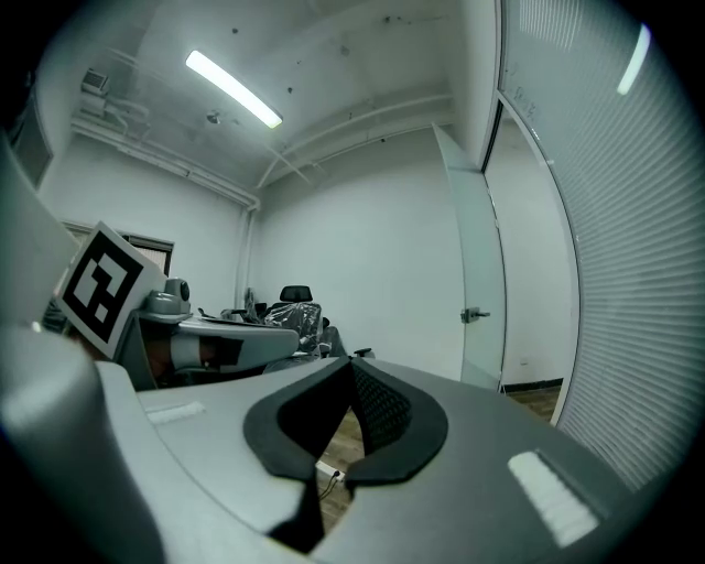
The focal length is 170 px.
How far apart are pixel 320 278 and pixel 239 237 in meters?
1.633

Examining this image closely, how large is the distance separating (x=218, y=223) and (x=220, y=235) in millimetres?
198

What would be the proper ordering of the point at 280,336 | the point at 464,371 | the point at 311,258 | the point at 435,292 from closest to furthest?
the point at 280,336
the point at 464,371
the point at 435,292
the point at 311,258

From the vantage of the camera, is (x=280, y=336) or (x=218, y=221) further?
(x=218, y=221)

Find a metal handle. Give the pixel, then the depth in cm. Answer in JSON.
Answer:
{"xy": [475, 314], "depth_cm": 69.7}

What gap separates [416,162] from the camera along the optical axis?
5.916 ft

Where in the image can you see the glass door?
[479, 253]

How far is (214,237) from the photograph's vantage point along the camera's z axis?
2065mm

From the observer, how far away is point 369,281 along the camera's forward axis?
185.9 centimetres

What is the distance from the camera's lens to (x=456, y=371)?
54.84 inches

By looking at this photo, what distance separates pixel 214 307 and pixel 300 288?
1613 mm

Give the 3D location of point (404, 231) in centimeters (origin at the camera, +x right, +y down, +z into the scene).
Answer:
(57.3, -52.5, 177.4)

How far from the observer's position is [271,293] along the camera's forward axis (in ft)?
7.925

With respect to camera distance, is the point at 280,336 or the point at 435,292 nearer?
the point at 280,336

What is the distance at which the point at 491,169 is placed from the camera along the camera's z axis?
1.051m

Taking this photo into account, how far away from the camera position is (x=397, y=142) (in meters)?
1.939

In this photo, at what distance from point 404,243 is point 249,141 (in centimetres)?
276.5

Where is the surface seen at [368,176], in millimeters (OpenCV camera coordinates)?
(202, -1379, 2035)

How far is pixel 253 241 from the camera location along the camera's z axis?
8.703ft
